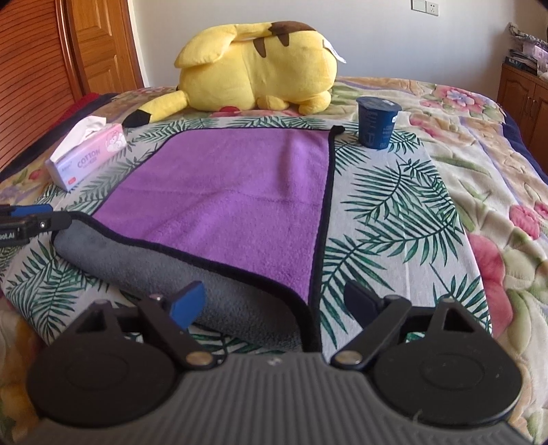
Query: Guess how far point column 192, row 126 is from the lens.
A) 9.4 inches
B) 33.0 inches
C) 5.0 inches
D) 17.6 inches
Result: D
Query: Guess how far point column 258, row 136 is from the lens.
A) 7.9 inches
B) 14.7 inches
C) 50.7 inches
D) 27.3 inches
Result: B
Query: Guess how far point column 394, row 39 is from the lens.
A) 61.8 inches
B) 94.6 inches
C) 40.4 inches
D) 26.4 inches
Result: C
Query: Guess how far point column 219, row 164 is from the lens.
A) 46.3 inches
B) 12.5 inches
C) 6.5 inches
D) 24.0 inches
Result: B
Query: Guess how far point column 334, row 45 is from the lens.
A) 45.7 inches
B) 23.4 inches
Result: A
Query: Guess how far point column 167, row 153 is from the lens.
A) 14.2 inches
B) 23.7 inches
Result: A
